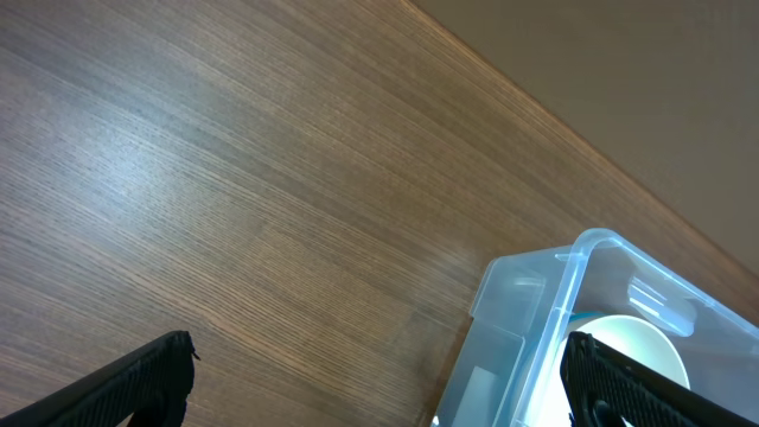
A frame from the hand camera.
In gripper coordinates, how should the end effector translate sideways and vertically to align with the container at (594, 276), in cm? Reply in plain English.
Go 18.9cm to the right and 12.5cm down.
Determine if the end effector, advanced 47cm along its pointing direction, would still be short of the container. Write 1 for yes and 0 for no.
0
